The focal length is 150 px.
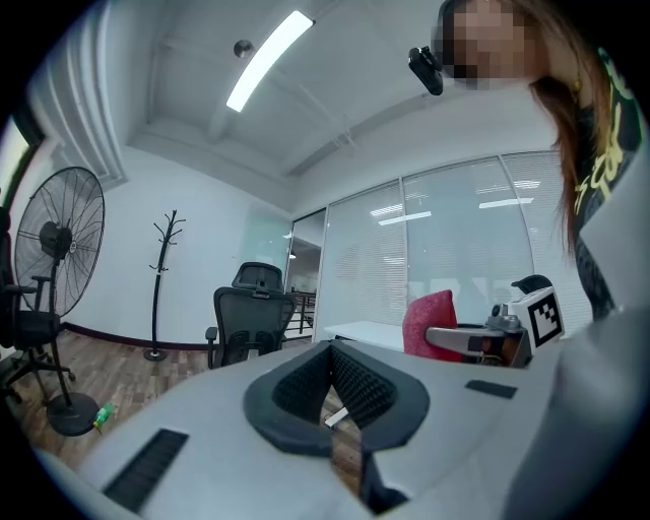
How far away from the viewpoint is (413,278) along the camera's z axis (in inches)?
50.12

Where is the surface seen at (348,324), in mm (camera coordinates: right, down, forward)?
(194, 543, 1255)

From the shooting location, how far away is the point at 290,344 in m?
2.627

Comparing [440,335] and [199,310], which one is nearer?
[440,335]

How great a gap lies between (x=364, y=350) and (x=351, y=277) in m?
1.661

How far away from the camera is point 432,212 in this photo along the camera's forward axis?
1252 mm

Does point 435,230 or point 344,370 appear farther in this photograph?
point 435,230

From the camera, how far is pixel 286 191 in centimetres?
287.0

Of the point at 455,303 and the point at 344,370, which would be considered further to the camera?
the point at 455,303

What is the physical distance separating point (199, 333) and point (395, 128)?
3936 millimetres

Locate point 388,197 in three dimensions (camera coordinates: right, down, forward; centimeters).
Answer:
(70.7, -72.7, 160.0)

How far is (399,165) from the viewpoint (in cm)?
155.8

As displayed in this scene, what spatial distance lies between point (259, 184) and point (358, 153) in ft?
5.746

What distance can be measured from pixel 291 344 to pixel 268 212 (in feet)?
8.018

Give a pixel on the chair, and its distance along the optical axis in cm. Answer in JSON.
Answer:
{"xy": [252, 315], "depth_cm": 87.6}

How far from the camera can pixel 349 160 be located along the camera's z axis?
6.974 feet

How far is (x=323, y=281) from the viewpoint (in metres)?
2.011

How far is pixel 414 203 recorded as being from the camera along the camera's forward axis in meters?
1.380
